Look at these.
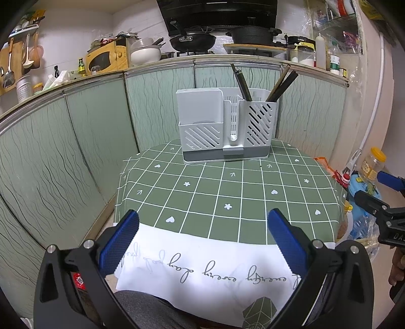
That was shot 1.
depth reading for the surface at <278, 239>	8.8 centimetres
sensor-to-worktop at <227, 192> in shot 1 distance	31.7 centimetres
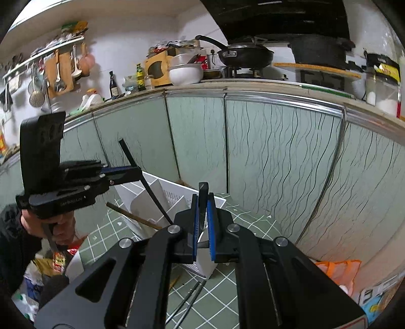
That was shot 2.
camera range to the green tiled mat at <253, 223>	37.5 centimetres
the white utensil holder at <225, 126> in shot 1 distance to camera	36.0 centimetres
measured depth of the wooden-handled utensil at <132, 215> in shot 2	18.8 centimetres
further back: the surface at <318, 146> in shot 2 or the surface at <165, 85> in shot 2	the surface at <165, 85> in shot 2
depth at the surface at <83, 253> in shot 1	5.3 centimetres
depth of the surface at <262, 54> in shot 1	79.9 centimetres
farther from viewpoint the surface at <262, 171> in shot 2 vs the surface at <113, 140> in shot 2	the surface at <113, 140> in shot 2
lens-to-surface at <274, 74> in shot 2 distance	84.8 centimetres
